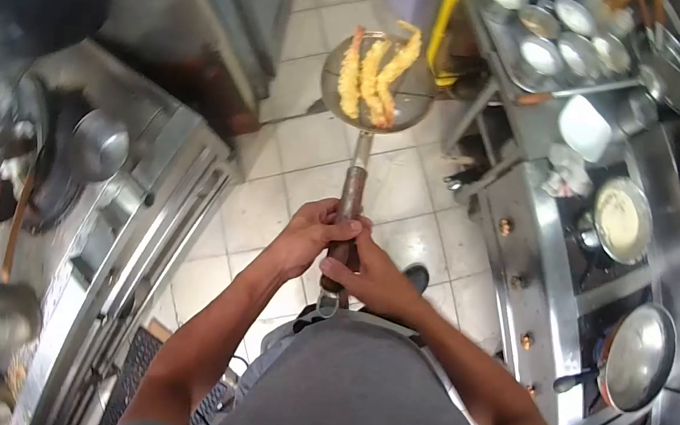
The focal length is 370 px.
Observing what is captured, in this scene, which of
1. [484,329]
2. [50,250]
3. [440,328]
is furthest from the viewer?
[484,329]

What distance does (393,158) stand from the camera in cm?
156.2

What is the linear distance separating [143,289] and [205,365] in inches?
48.02

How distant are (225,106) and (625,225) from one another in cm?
135.3

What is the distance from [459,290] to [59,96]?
1.609 m

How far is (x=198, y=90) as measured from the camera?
112.4 cm

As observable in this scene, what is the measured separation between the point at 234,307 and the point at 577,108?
0.863 metres

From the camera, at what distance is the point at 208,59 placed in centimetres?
100.0

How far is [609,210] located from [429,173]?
0.896 m

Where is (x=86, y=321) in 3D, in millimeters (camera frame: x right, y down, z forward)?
(-745, 336, 859)

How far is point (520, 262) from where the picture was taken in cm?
91.7

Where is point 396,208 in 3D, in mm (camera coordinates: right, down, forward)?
(233, -14, 1516)

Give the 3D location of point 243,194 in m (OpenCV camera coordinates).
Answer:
(-0.414, -0.074, 1.546)

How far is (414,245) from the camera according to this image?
1.483 m

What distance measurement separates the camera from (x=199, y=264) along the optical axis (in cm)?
153.0

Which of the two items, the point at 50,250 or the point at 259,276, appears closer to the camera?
the point at 259,276

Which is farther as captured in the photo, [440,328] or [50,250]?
[50,250]

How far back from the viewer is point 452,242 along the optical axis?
148.9 cm

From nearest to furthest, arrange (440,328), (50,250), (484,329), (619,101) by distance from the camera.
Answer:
1. (440,328)
2. (619,101)
3. (50,250)
4. (484,329)

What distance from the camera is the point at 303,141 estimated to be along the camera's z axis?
1.618 metres

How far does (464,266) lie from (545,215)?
28.47 inches

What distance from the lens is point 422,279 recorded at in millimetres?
1464

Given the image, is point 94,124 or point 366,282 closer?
point 366,282
